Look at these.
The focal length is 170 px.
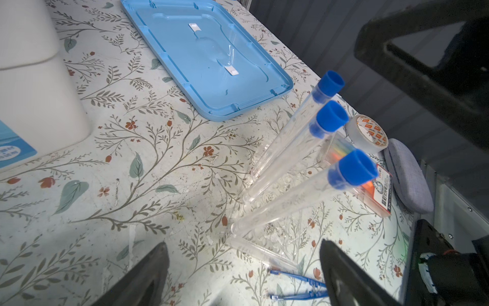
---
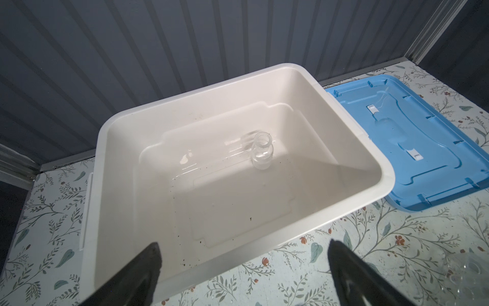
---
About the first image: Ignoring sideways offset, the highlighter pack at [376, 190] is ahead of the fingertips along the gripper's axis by 178 millimetres.
